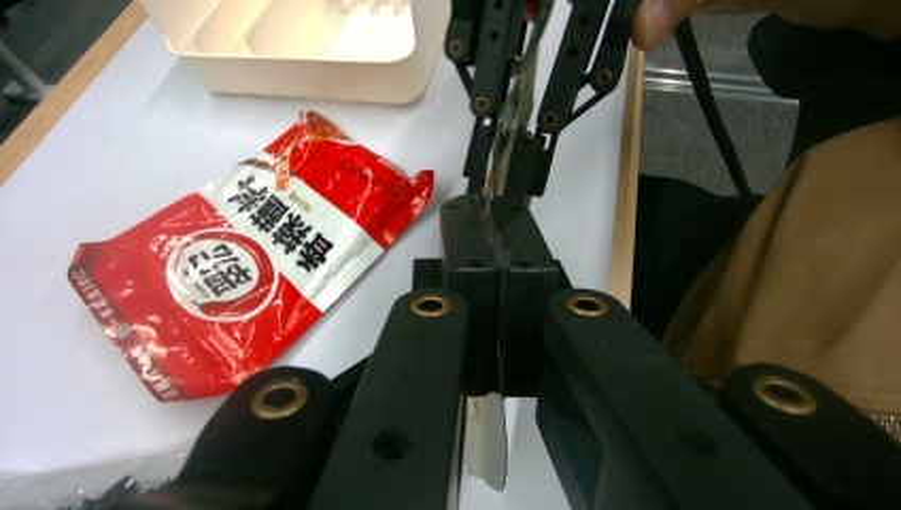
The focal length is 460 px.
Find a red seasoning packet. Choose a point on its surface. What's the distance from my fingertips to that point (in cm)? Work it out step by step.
Where the fingertips would meet: pixel (470, 235), depth: about 10.8 cm
Red seasoning packet: pixel (205, 290), depth: about 30.7 cm
Forward = object depth - fingertip depth = 30.7 - 10.8 = 19.9 cm
Right of the fingertips: about -16.9 cm
Down from the fingertips: about 2.8 cm
Distance = sqrt(forward^2 + right^2 + down^2) = sqrt(19.9^2 + (-16.9)^2 + 2.8^2) = 26.3 cm
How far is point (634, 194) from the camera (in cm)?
32.8
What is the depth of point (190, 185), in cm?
37.1
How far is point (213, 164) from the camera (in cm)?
37.9
